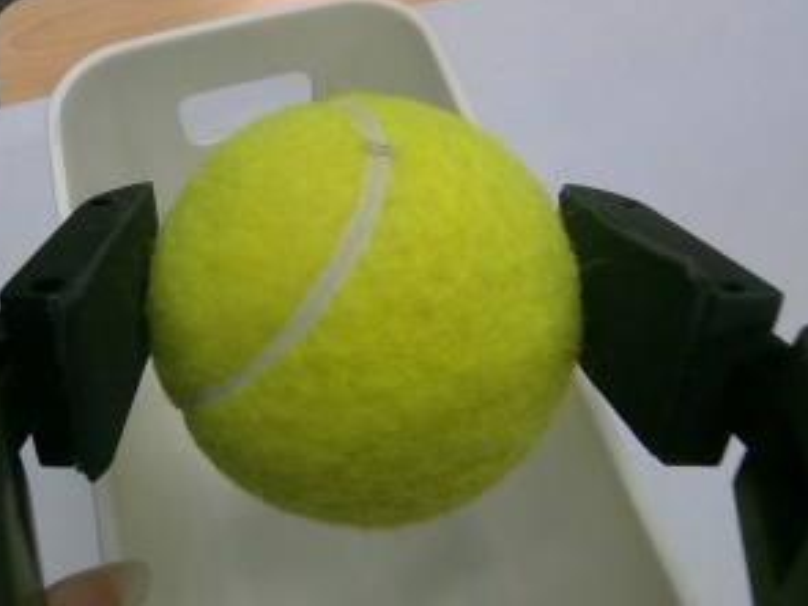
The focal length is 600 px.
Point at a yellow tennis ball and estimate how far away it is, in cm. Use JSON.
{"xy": [362, 289], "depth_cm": 6.1}
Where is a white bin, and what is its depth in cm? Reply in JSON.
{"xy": [571, 560], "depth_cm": 13.2}
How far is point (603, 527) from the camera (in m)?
0.116
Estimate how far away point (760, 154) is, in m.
0.243
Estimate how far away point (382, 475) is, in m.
0.068
